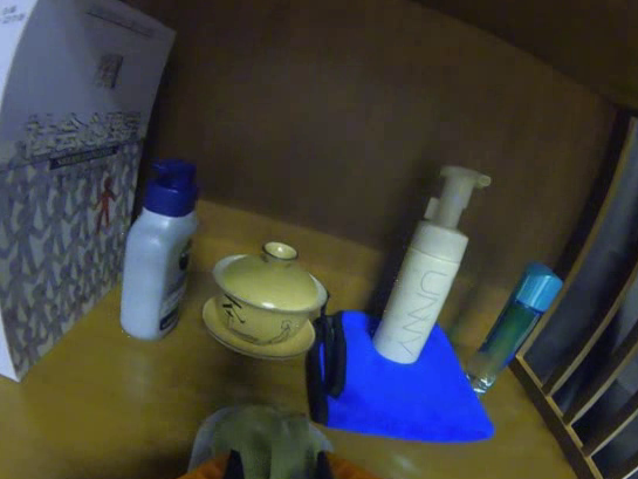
**I'd like to know the distance between the saucer at <256, 346> and the thick book at <43, 176>.
(a) 19 cm
(b) 9 cm
(c) 38 cm
(d) 75 cm**
a

**I'd like to know the distance between the slim blue-capped bottle at <515, 322> and the blue cap at <171, 190>.
(a) 49 cm
(b) 27 cm**
b

**I'd like to know the distance between the wooden back panel at <365, 117> and point <488, 300>.
(a) 60 cm
(b) 38 cm
(c) 24 cm
(d) 94 cm**
c

**I'd like to know the distance between the wooden countertop at <38, 422> and the white pump bottle at <424, 281>.
(a) 27 cm
(b) 55 cm**
a

